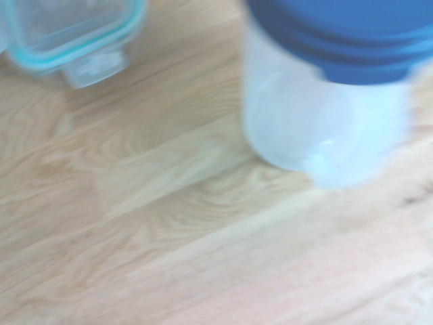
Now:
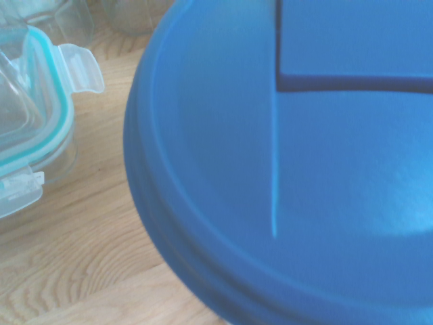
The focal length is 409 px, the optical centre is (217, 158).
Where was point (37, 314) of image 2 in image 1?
[122, 158]
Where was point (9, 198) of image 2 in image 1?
[100, 67]
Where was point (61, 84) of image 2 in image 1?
out of view
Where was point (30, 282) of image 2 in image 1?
[115, 135]
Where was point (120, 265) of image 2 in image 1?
[181, 123]
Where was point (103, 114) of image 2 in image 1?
[157, 10]
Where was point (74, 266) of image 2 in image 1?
[146, 125]
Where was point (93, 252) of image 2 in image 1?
[159, 115]
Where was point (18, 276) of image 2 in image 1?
[106, 132]
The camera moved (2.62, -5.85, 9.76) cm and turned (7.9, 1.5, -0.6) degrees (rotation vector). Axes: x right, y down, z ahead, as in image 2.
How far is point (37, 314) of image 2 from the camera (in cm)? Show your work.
Same point in image 1: (122, 158)
Lens distortion: small
Corrected for the turn = (122, 158) rotated by (-7.9, -1.5, 0.6) degrees = (109, 214)
Shift in y = 214 - 314 = -100 px
Pixels from centre = 214 - 158 = 56 px
Depth = (focal length * move down - pixels from centre * move ahead) / shift = (409 * (-5.85) - 56 * 9.76) / (-100) = (-2392.65 - 546.56) / (-100) = -2939.21 / (-100) = 29.4 cm
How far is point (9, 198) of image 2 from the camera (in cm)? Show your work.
Same point in image 1: (100, 67)
Lens distortion: small
Corrected for the turn = (100, 67) rotated by (-7.9, -1.5, 0.6) degrees = (92, 123)
Shift in x = 92 - 9 = 83 px
Pixels from centre = 92 - 217 = -125 px
Depth = (focal length * move right - pixels from centre * move ahead) / shift = (409 * 2.62 - (-125) * 9.76) / 83 = (1071.58 - (-1220)) / 83 = 2291.58 / 83 = 27.6 cm
